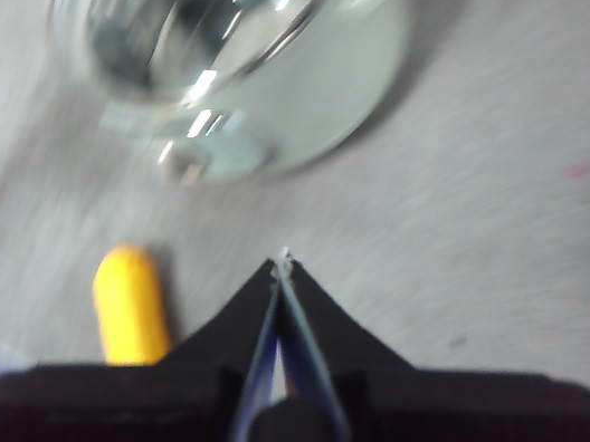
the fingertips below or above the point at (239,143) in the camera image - below
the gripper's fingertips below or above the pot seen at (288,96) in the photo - below
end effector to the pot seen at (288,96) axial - 20.3 centimeters
